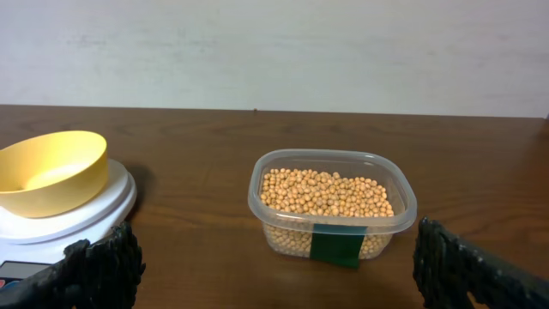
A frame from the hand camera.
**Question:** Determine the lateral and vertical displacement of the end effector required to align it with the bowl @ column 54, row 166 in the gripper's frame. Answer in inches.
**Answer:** Move the gripper 10.5 in to the left and 3.3 in down.

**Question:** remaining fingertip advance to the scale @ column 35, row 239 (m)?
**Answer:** 0.141 m along the approach axis.

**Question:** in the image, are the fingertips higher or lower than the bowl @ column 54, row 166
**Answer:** In the image, the fingertips appear lower than the bowl @ column 54, row 166.

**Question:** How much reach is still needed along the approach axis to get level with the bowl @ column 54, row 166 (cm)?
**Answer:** About 22.6 cm, forward only.

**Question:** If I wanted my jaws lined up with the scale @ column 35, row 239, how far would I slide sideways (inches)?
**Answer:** From here, 9.3 in to the left.

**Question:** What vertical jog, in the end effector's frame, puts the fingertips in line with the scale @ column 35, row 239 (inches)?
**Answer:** Go 4.7 in down.

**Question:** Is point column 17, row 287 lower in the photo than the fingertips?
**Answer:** Yes.

